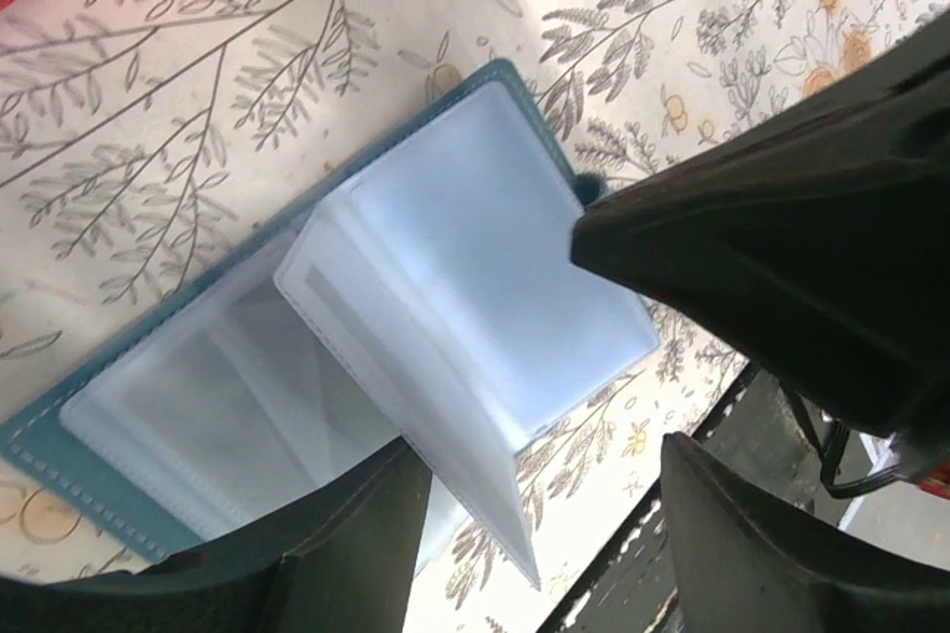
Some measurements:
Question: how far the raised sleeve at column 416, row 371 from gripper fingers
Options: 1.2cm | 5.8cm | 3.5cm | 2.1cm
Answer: 3.5cm

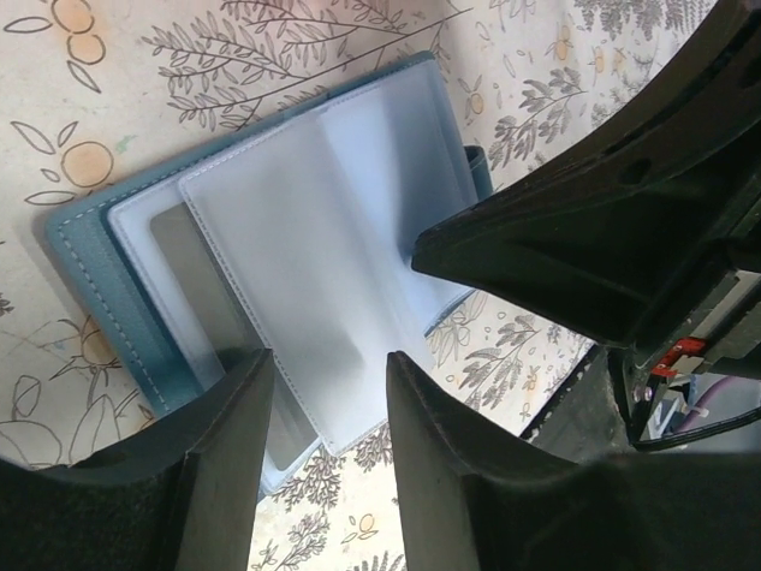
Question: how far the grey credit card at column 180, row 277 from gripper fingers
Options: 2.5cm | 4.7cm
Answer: 4.7cm

